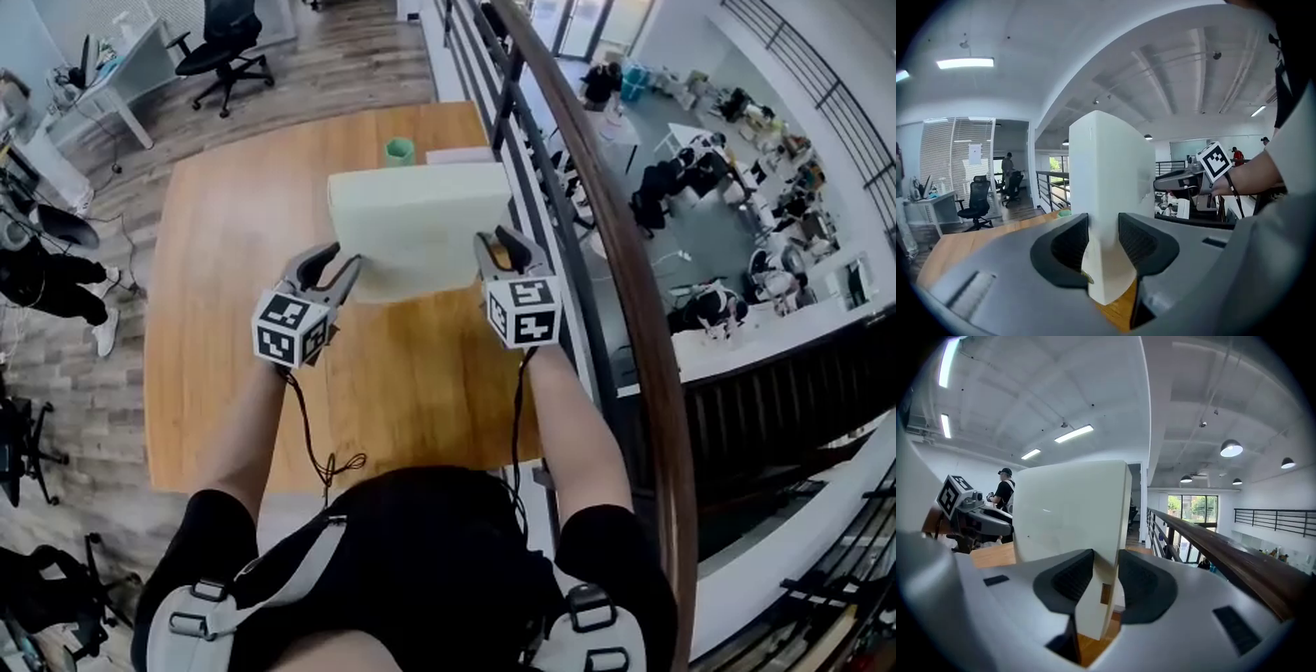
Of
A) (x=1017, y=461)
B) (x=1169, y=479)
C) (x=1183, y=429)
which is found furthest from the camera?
(x=1169, y=479)

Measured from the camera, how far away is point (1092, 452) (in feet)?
10.777

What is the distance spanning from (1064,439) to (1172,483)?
5.330 meters

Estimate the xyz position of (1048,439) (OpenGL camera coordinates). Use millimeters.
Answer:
(-2208, 2388, -3162)

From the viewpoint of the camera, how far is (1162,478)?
4.904 meters

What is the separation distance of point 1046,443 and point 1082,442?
1560 millimetres

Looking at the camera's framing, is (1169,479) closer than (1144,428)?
No

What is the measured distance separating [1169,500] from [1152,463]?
3.978m

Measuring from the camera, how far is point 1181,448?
3.045m

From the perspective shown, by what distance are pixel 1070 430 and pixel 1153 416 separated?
2.942m

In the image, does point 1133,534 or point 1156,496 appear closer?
point 1133,534

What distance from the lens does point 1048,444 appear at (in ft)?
11.252

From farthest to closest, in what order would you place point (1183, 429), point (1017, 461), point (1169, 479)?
point (1169, 479) → point (1017, 461) → point (1183, 429)

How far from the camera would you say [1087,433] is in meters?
2.981

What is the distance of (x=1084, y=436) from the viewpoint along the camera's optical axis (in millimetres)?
3099

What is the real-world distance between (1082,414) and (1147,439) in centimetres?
209.4

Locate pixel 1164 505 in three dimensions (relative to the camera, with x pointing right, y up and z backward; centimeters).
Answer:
(333.5, -24.8, -510.3)

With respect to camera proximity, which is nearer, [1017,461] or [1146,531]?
[1146,531]

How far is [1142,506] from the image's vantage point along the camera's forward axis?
2628 millimetres

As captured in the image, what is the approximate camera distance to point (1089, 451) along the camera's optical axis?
332.2 centimetres

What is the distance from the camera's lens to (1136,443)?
277.8cm

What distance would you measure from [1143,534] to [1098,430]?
11.580 ft

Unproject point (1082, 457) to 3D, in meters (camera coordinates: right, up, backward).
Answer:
(-0.886, 1.640, -3.418)
